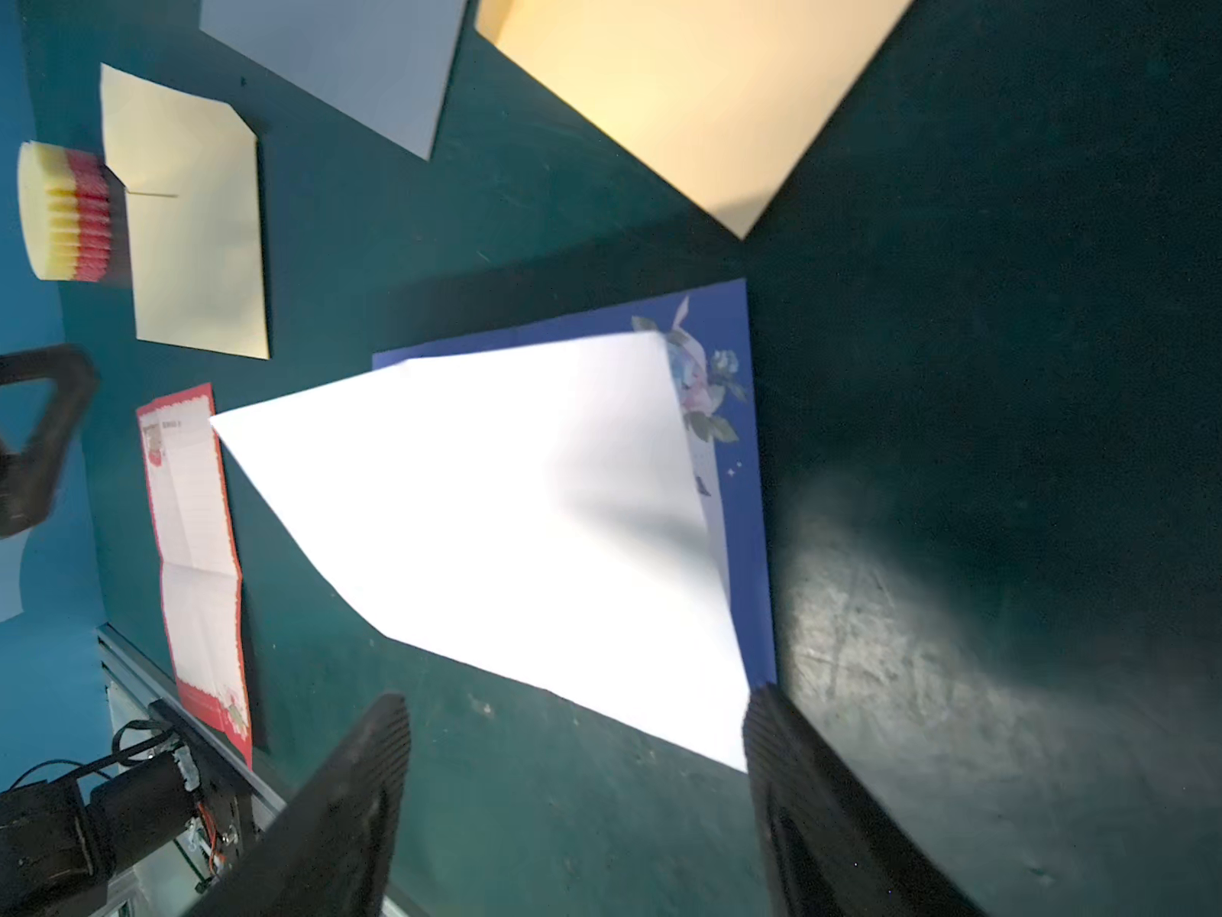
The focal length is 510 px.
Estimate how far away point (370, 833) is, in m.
0.077
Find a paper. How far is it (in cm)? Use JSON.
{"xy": [179, 141], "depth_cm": 30.9}
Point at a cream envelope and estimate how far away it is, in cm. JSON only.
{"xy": [713, 84], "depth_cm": 13.0}
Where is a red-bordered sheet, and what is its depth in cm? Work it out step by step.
Location: (179, 447)
Endpoints: (176, 393), (219, 730)
Apparent size = √((219 − 176)² + (730 − 393)²) = 340 px
Actual size ≈ 24.2 cm
Depth = focal length × actual size ÷ apparent size = 510 × 24.2 ÷ 340 = 36.3 cm
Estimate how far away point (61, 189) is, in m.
0.397
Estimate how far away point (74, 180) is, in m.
0.398
